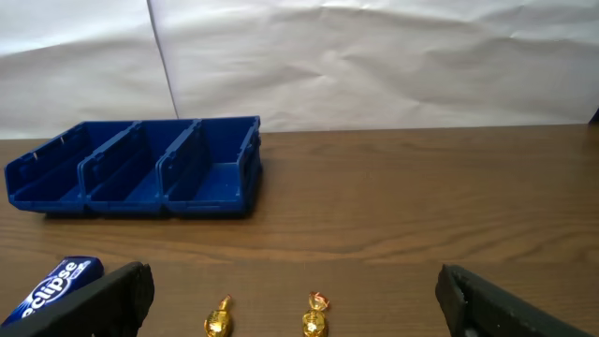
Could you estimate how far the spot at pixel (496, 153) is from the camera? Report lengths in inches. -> 20.0in
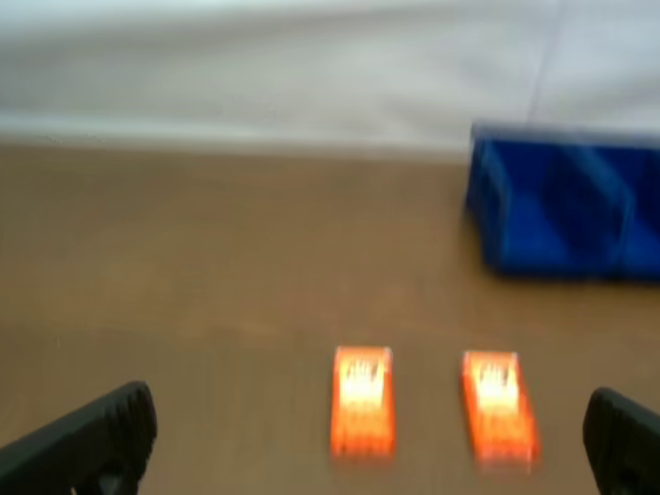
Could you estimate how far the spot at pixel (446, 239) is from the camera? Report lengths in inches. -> 16.9in
